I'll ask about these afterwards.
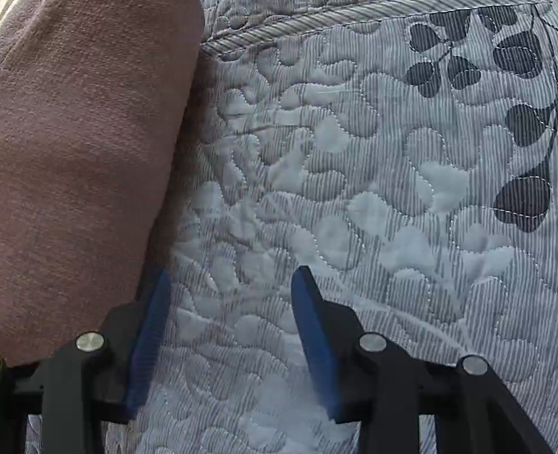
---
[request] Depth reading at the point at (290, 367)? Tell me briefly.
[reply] Maybe 15.6 cm.
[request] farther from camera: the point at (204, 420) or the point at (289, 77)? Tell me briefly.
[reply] The point at (289, 77) is more distant.
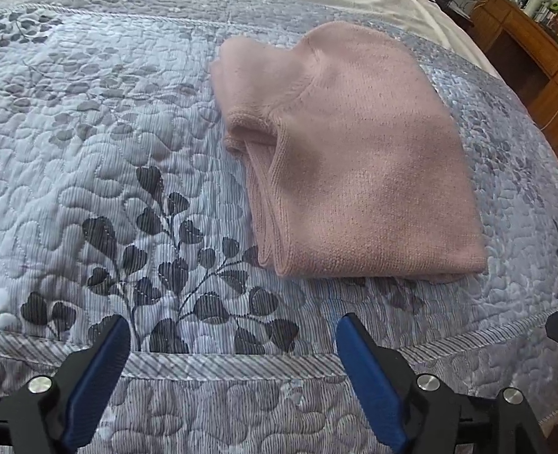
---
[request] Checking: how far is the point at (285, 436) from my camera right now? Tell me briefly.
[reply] The point at (285, 436) sits about 18.7 cm away.
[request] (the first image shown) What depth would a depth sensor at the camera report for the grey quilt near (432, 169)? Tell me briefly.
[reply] 15.1 cm.
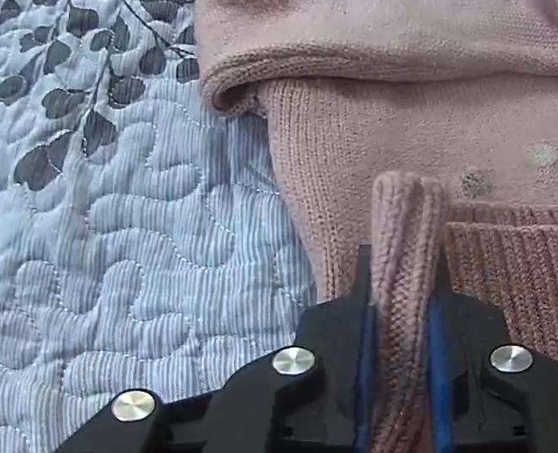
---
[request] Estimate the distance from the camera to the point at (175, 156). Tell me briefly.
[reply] Depth: 21.5 cm.
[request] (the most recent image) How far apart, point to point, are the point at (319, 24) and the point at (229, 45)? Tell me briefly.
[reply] ~4.2 cm
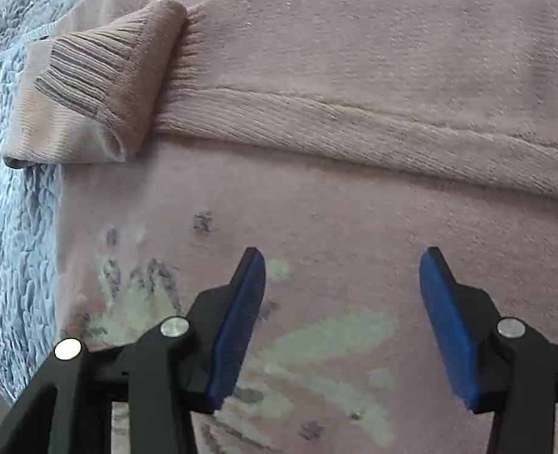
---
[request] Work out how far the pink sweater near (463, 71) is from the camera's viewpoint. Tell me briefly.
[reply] 14.1 cm.
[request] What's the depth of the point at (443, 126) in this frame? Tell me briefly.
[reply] I'd say 14.6 cm.
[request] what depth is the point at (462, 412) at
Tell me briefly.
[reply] Roughly 13.8 cm from the viewpoint.
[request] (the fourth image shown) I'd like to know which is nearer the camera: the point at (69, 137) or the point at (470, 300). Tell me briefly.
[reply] Pretty sure it's the point at (470, 300).
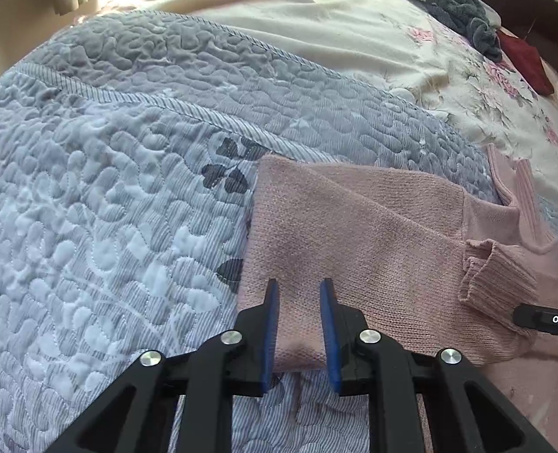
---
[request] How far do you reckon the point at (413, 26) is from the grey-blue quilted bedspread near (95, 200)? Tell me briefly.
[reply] Just about 68.7 cm.
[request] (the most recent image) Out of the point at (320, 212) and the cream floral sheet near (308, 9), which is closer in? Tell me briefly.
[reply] The point at (320, 212) is closest.
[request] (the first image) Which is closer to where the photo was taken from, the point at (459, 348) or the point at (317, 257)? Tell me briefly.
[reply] The point at (459, 348) sits closer.
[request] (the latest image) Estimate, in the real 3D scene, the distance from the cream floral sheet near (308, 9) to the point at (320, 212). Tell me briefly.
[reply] Straight line: 42.0 cm.
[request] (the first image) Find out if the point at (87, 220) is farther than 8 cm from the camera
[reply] yes
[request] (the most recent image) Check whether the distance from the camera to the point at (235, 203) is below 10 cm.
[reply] no
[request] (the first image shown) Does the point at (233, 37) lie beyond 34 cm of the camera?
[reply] no
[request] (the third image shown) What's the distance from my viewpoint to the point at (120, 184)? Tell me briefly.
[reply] It's roughly 20.9 cm from the lens.
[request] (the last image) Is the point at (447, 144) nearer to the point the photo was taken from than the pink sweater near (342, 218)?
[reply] no
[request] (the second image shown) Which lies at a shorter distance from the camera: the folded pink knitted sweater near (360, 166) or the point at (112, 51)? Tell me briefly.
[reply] The folded pink knitted sweater near (360, 166) is in front.
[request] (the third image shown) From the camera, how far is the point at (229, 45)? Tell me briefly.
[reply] It's about 21.0 cm away.
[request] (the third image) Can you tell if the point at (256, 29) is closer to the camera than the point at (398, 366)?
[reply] no
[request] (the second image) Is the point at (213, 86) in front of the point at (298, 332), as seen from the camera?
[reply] no
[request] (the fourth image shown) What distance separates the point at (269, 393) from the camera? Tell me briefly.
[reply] Roughly 18.5 cm.
